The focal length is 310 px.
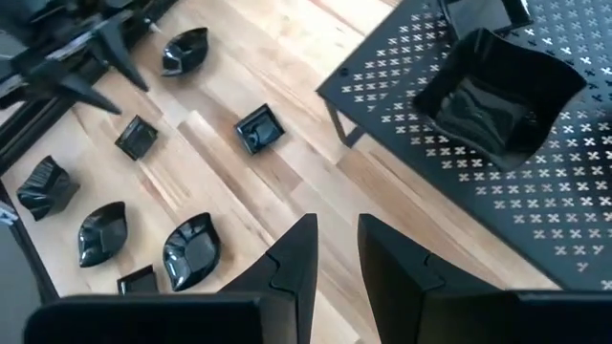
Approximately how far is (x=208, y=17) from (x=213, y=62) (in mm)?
102

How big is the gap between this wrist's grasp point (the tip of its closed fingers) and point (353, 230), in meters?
0.304

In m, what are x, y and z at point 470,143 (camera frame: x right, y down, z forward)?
(0.118, -0.021, 0.230)

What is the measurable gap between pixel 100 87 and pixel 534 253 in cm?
70.8

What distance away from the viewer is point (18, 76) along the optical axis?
29.3cm

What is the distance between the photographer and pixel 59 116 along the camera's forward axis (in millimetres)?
591

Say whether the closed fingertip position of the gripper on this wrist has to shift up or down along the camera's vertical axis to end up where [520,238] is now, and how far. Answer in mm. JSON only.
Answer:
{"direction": "down", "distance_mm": 30}

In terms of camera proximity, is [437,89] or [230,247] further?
[230,247]

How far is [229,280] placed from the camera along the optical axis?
16.76 inches

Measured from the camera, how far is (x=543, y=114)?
8.60 inches

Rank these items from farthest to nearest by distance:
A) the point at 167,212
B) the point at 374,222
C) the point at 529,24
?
1. the point at 167,212
2. the point at 529,24
3. the point at 374,222

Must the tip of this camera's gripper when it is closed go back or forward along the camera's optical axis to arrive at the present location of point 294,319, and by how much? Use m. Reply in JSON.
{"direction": "back", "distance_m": 0.053}

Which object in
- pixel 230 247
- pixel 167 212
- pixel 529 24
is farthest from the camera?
pixel 167 212

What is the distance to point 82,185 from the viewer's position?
534 mm

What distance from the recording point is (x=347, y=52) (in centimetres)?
47.9

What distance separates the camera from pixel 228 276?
42.7cm

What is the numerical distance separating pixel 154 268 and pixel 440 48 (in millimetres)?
468

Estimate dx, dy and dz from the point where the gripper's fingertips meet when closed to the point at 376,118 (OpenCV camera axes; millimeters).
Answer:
(46, -65, 165)

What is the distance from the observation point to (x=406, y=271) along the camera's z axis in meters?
0.065

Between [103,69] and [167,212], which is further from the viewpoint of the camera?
[103,69]

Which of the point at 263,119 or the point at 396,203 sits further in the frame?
the point at 263,119

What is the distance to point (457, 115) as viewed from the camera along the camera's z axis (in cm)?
25.3

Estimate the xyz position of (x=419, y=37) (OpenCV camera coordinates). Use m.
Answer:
(0.099, -0.124, 0.286)

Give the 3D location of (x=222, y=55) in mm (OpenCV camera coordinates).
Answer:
(-157, -202, 537)

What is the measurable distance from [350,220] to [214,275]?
205mm

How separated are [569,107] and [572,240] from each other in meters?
0.103

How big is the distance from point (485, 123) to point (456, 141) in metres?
0.025
